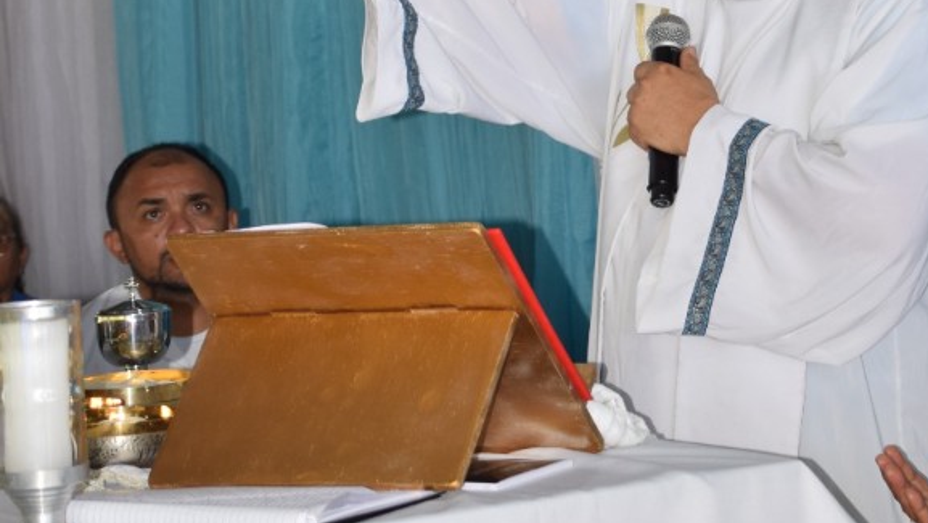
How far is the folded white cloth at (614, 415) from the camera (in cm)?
273.4
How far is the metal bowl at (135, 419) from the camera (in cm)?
283.2
